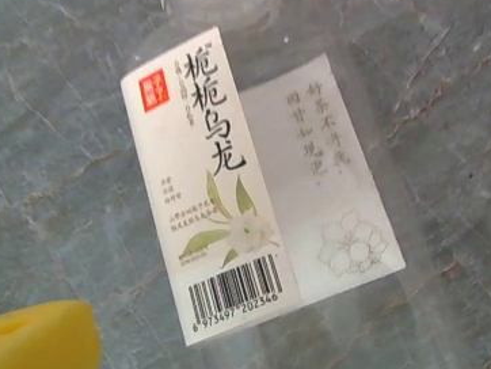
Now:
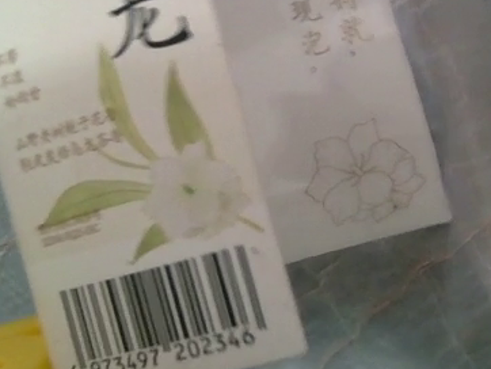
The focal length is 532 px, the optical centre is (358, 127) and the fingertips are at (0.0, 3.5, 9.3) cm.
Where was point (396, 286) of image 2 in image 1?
[373, 320]
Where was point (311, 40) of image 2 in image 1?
[316, 165]
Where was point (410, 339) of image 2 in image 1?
[381, 356]
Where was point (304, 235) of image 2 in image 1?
[317, 284]
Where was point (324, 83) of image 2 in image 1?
[325, 190]
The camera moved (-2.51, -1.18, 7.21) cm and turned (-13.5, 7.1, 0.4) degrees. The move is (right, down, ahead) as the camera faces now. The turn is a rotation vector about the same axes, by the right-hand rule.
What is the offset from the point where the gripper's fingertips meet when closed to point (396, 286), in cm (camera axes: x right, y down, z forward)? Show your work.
In image 1: (373, 320)
Lens distortion: small
Corrected for the turn = (373, 320) rotated by (13.5, -7.1, -0.4) degrees = (308, 188)
Shift in y = 188 − 286 = -98 px
Pixels from centre = 188 − 127 = 61 px
Depth = (focal length × move down − pixels from centre × move ahead) ÷ shift = (532 × (-1.18) − 61 × 7.21) ÷ (-98) = (-627.76 − 439.81) ÷ (-98) = -1067.57 ÷ (-98) = 10.9 cm
Right of the camera = (x − centre x) × depth ÷ focal length = (396 − 358) × 10.9 ÷ 532 = 0.8 cm
Down from the camera = (y − centre y) × depth ÷ focal length = (286 − 127) × 10.9 ÷ 532 = 3.3 cm
From the fingertips = (right, down, depth) − fingertips = (0.8, 3.3, 10.9) − (0.0, 3.5, 9.3) = (0.8, -0.2, 1.6) cm
If I closed now, would that point be between the fingertips? no
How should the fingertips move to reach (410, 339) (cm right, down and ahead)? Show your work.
In image 1: (381, 356)
Lens distortion: small
Corrected for the turn = (381, 356) rotated by (13.5, -7.1, -0.4) degrees = (316, 219)
Shift in y = 219 − 339 = -120 px
Pixels from centre = 219 − 127 = 92 px
Depth = (focal length × move down − pixels from centre × move ahead) ÷ shift = (532 × (-1.18) − 92 × 7.21) ÷ (-120) = (-627.76 − 663.32) ÷ (-120) = -1291.08 ÷ (-120) = 10.8 cm
Right of the camera = (x − centre x) × depth ÷ focal length = (410 − 358) × 10.8 ÷ 532 = 1.1 cm
Down from the camera = (y − centre y) × depth ÷ focal length = (339 − 127) × 10.8 ÷ 532 = 4.3 cm
From the fingertips = (right, down, depth) − fingertips = (1.1, 4.3, 10.8) − (0.0, 3.5, 9.3) = (1.1, 0.8, 1.5) cm
If I closed now, would that point be between the fingertips? maybe
